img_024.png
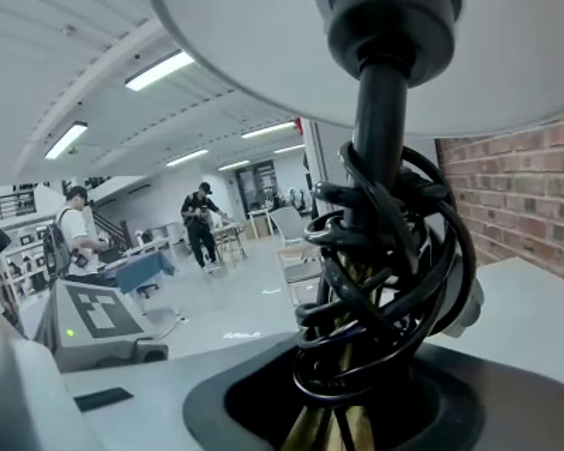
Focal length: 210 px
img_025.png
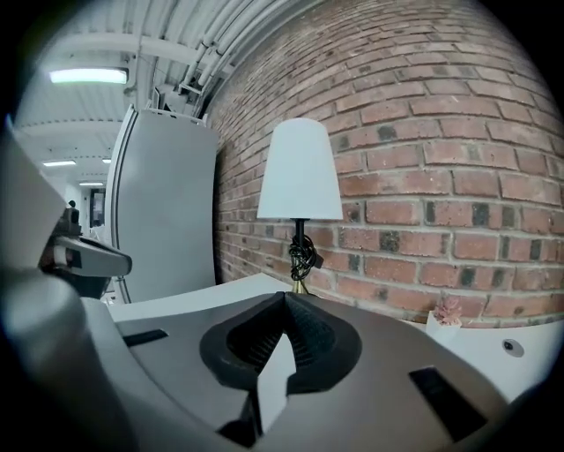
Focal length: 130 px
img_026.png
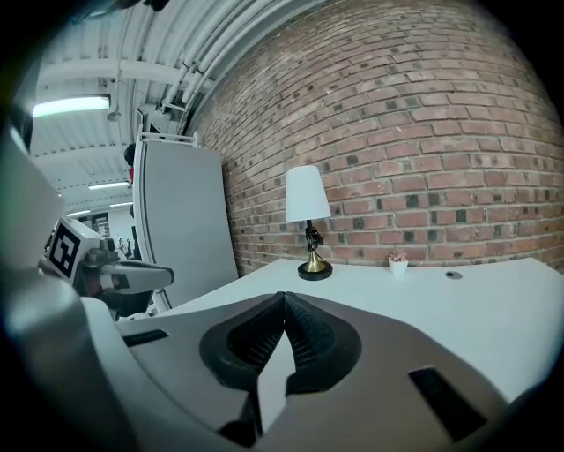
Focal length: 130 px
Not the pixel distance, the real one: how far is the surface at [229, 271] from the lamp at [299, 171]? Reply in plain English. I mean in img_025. The surface at [229, 271] and the lamp at [299, 171] are 73 centimetres apart.
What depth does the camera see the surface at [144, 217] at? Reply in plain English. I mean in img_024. The estimated depth of the surface at [144, 217] from the camera is 485 centimetres.
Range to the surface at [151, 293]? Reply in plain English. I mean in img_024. As far as I can tell, the surface at [151, 293] is 376 centimetres from the camera.
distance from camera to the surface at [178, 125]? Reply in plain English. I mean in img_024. The distance from the camera to the surface at [178, 125] is 384 centimetres.
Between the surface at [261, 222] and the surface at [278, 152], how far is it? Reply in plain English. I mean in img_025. The distance separating the surface at [278, 152] and the surface at [261, 222] is roughly 33 centimetres.
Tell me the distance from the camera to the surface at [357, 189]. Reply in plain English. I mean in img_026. In camera coordinates, the surface at [357, 189] has a depth of 44 centimetres.
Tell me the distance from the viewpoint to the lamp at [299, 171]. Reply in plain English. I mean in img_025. Measured from the camera, the lamp at [299, 171] is 19 centimetres away.
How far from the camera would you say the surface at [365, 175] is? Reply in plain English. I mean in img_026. Looking through the camera, the surface at [365, 175] is about 42 centimetres away.
